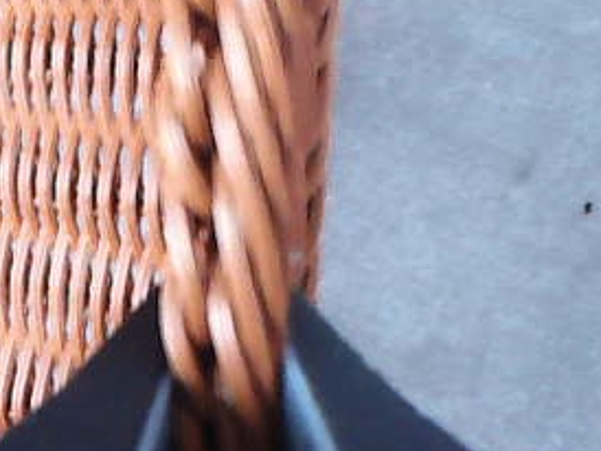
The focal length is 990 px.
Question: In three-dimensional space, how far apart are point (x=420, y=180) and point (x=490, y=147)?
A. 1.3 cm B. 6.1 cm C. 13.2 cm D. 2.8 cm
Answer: D

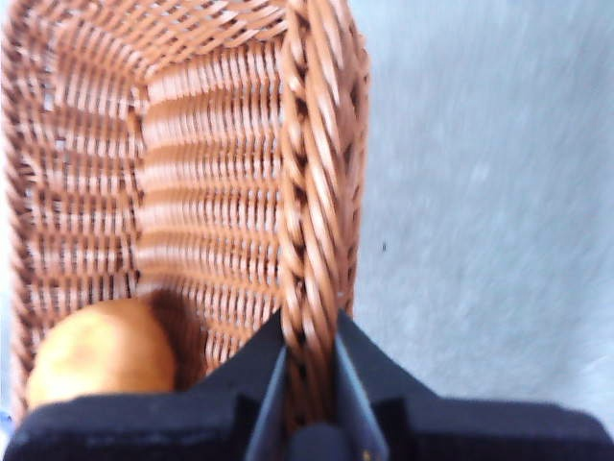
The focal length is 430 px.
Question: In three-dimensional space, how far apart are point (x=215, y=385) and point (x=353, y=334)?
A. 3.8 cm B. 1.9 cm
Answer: A

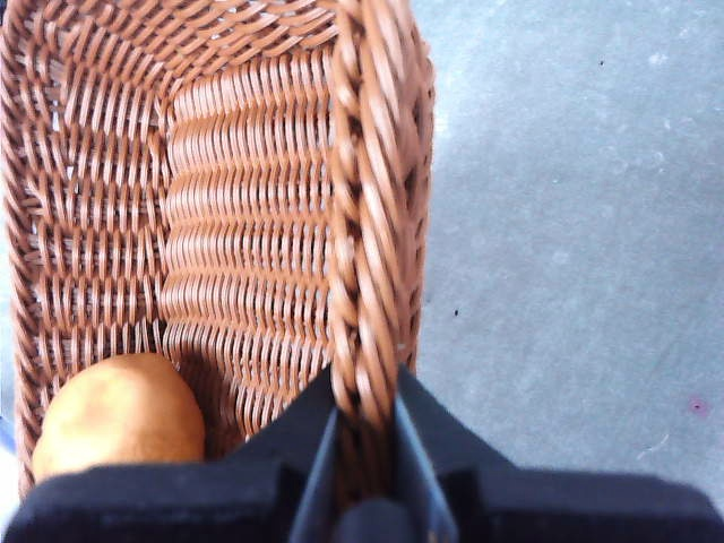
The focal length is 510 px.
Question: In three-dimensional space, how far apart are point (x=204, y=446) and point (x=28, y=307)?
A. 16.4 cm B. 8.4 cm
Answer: B

